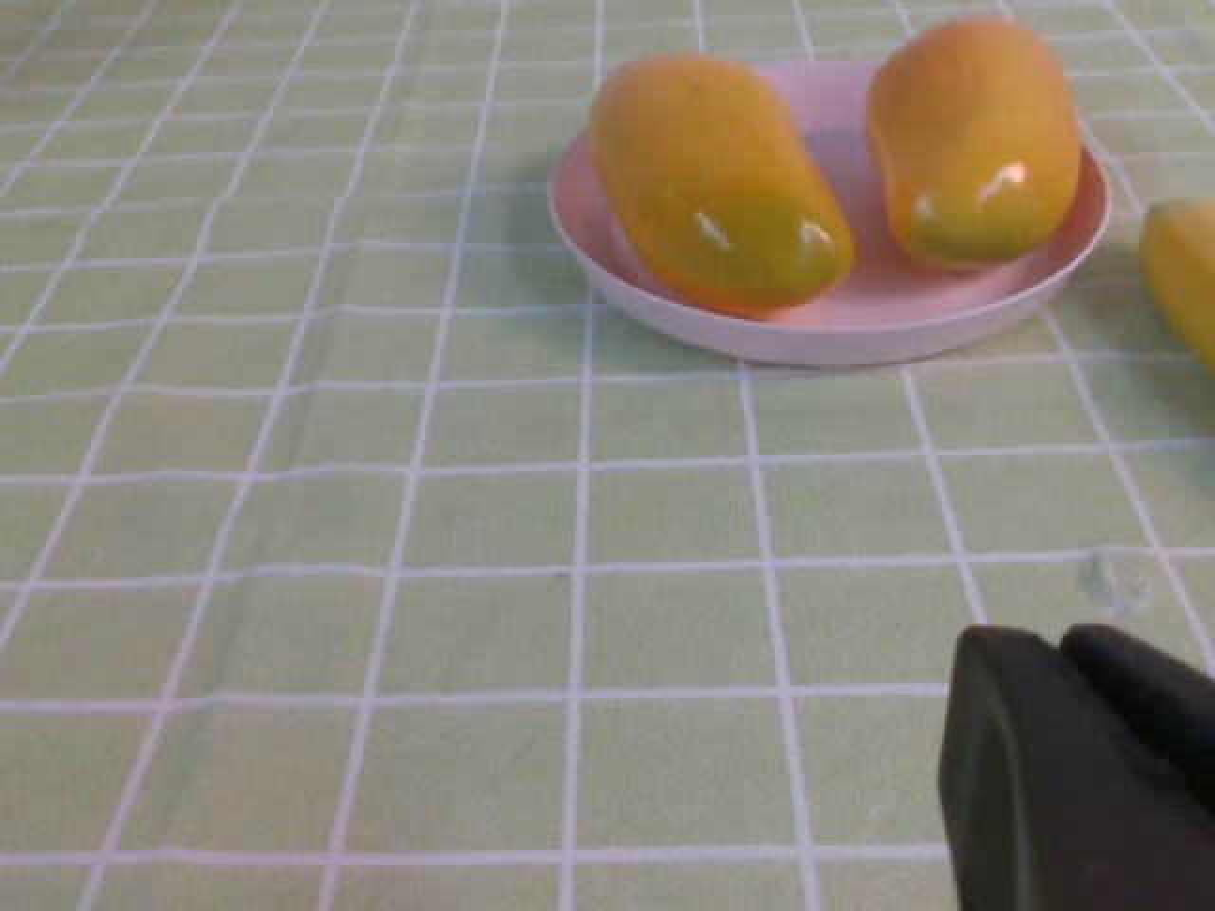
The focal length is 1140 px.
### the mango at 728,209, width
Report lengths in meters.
0.063 m

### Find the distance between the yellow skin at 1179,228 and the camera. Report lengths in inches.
13.6 in

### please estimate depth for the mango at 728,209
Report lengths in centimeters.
33.5 cm

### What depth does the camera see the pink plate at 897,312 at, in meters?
0.368 m

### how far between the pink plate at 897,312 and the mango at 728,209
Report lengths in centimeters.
7.1 cm

